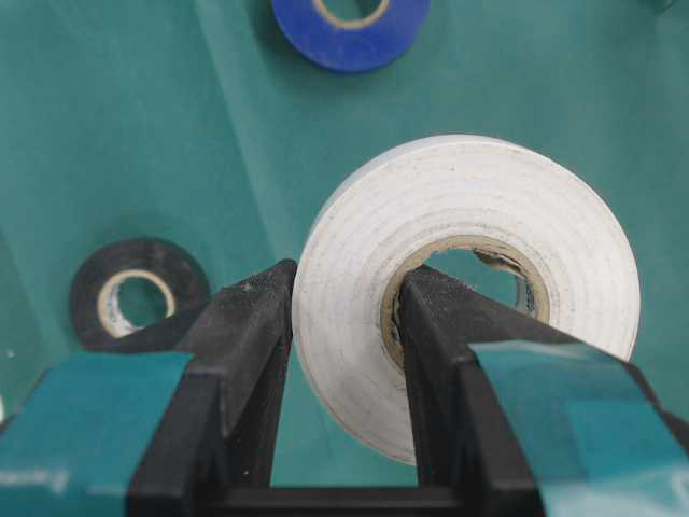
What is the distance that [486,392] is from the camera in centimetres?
8.5

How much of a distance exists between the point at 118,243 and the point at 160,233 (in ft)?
0.082

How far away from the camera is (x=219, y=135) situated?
349mm

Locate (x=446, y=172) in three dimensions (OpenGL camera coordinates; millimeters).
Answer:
(22, 16, -136)

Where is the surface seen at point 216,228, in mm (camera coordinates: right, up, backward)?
(-61, 13, -356)

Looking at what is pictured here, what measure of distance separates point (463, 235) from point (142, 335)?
6.6 centimetres

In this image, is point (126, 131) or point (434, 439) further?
point (126, 131)

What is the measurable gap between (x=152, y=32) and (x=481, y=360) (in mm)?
302

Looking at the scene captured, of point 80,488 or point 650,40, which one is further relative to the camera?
point 650,40

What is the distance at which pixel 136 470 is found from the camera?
7.4 centimetres

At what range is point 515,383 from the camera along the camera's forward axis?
0.282 feet

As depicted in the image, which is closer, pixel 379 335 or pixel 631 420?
pixel 631 420

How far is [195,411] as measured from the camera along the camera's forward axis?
0.081 metres

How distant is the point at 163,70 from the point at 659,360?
30.0 centimetres

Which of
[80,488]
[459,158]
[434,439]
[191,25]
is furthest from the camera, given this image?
[191,25]

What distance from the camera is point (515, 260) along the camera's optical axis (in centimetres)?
14.0

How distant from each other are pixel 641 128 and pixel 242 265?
0.711 feet

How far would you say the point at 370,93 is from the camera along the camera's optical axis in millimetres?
347

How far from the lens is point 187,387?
0.087 m

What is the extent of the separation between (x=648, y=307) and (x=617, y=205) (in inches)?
2.26

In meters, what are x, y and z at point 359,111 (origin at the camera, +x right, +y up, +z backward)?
(0.013, 0.072, -0.349)

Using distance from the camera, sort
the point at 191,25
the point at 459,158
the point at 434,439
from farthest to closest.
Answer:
the point at 191,25 > the point at 459,158 > the point at 434,439

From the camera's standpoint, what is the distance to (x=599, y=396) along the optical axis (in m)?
0.080
